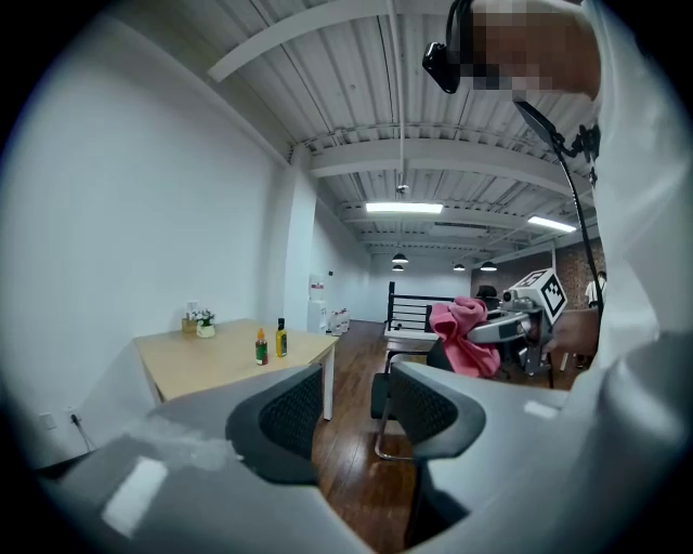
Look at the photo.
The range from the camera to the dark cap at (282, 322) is 0.78 m.
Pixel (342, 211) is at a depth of 3.61 m.
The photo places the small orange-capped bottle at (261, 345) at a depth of 0.67 m.
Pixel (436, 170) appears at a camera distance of 2.03 m.
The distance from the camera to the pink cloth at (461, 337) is 0.20 m.
